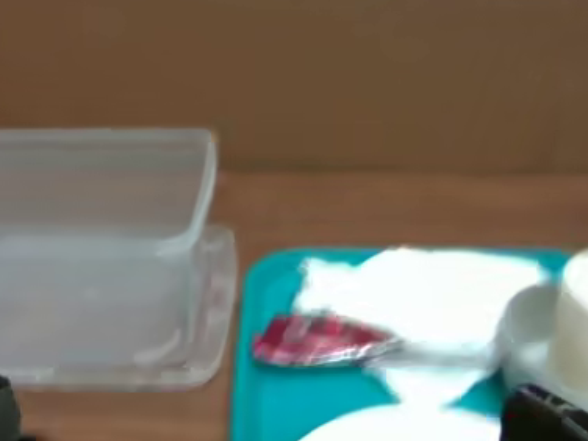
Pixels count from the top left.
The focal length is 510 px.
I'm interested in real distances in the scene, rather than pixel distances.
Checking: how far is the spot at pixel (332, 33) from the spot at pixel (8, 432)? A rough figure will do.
approximately 52 cm

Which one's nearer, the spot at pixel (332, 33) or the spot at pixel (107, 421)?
the spot at pixel (107, 421)

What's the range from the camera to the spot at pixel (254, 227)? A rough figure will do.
approximately 49 cm

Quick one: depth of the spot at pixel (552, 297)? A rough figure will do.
approximately 34 cm

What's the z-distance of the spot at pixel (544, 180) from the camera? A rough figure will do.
approximately 59 cm

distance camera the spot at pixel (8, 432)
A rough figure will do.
approximately 9 cm

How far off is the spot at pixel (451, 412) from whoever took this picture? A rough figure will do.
approximately 28 cm

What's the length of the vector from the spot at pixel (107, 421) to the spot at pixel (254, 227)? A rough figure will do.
approximately 24 cm

